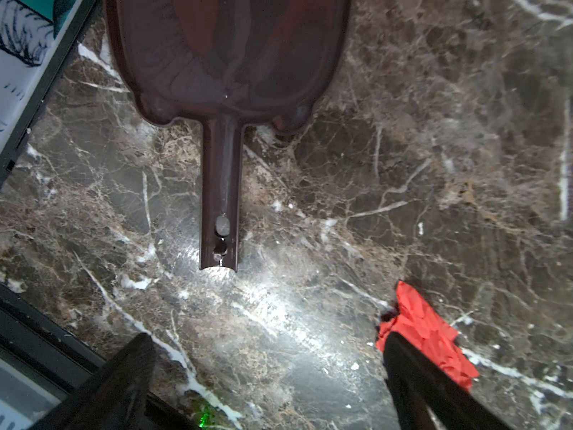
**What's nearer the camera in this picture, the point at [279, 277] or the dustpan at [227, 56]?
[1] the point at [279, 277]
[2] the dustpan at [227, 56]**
2

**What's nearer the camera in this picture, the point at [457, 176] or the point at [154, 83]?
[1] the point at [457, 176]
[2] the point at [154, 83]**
2

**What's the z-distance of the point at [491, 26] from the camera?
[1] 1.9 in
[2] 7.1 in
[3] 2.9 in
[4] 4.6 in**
2

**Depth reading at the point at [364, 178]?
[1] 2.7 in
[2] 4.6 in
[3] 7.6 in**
3

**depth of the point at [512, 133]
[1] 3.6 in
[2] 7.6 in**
2

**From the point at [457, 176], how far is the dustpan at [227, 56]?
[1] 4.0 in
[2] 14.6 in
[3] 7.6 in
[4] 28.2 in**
3

